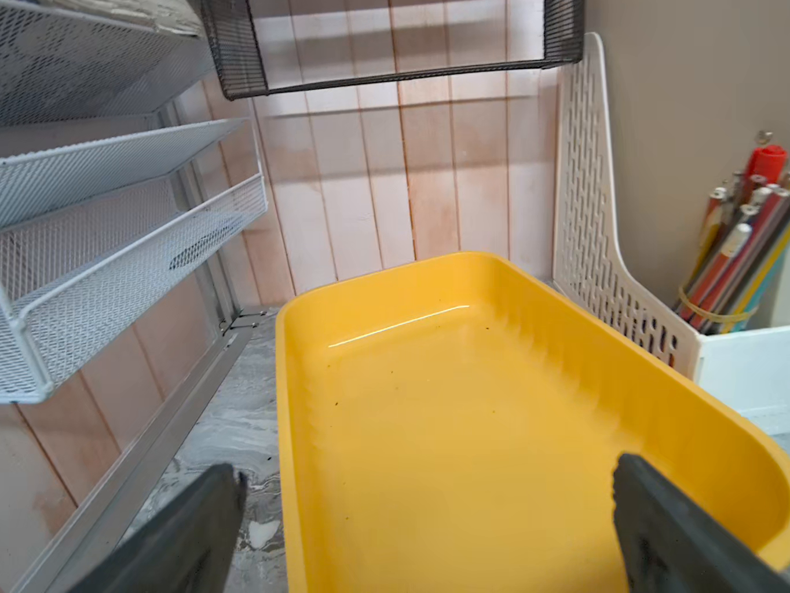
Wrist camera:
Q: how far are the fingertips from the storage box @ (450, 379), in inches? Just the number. 10.9
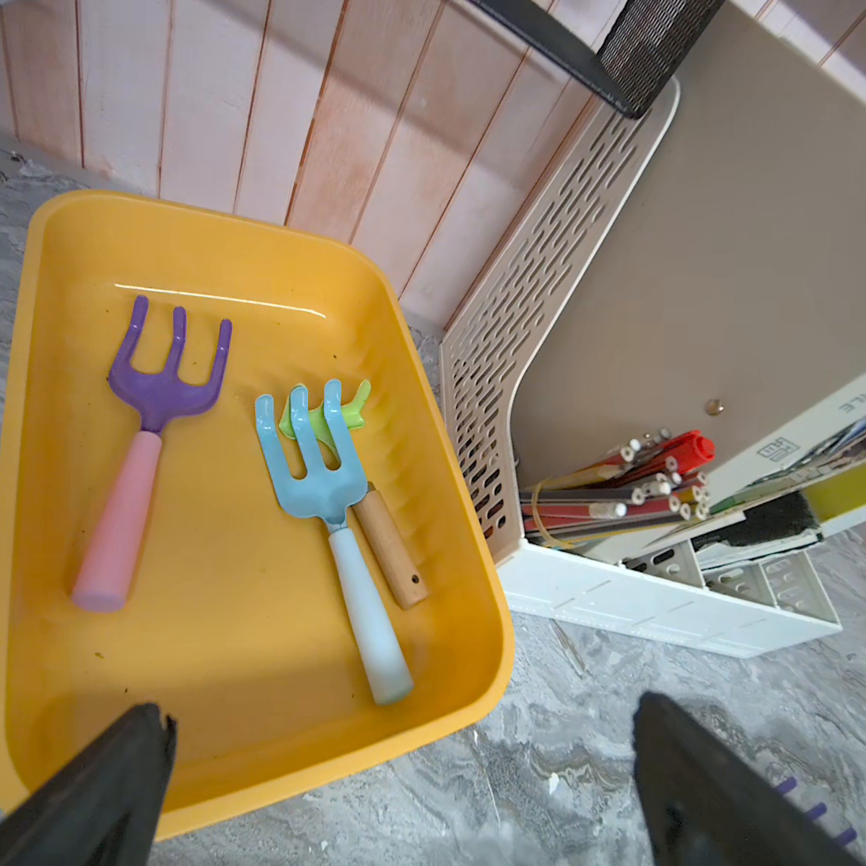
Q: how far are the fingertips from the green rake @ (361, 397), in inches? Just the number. 11.9
